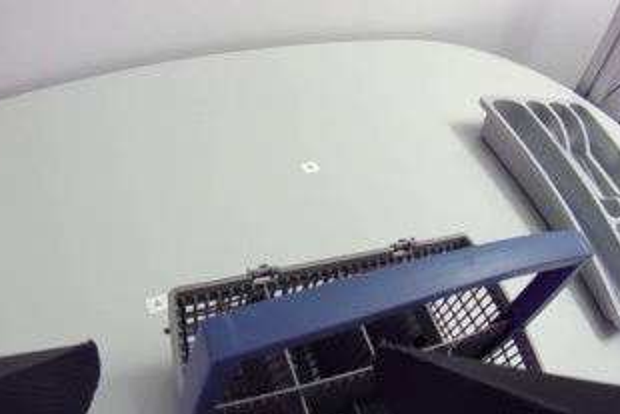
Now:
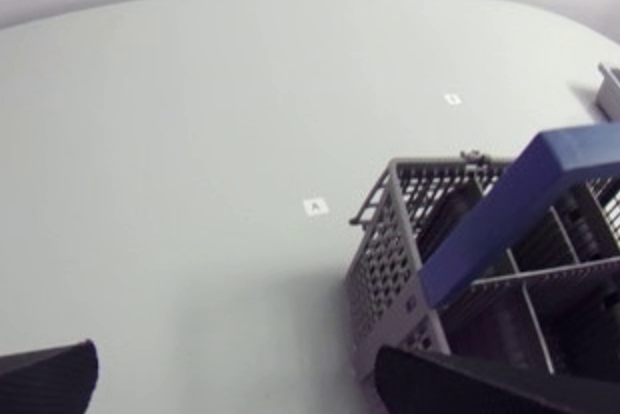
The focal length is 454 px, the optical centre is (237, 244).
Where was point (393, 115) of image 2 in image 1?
[243, 196]
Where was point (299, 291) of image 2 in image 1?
[140, 383]
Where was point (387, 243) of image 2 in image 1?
[180, 357]
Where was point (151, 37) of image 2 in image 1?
[24, 137]
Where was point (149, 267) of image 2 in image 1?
hidden
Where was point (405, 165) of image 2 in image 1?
[185, 292]
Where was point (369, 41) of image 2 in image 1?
[230, 115]
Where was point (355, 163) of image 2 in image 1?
[199, 253]
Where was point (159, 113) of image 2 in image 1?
[26, 220]
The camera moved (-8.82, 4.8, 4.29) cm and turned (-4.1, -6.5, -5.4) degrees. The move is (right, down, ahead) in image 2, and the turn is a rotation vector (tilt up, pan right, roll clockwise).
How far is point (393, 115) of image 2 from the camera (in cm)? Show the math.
In image 1: (243, 196)
Lens distortion: too large to triangulate
Depth ≈ 41.7 cm
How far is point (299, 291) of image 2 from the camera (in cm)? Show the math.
In image 1: (140, 383)
Lens distortion: too large to triangulate
Depth ≈ 31.2 cm
